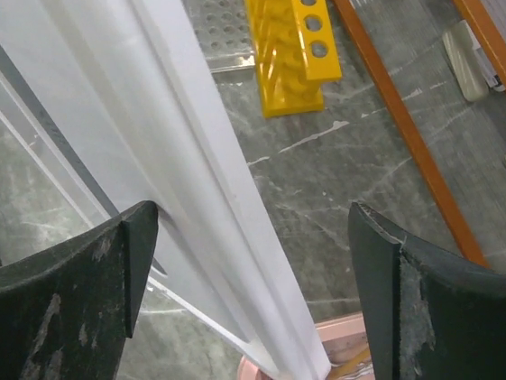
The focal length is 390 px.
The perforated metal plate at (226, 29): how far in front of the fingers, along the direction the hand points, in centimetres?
38.3 centimetres or so.
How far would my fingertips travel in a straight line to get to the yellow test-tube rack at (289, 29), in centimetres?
32.9 centimetres in a straight line.
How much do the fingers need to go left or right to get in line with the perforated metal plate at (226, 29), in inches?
Maybe 2.0 inches to the left.
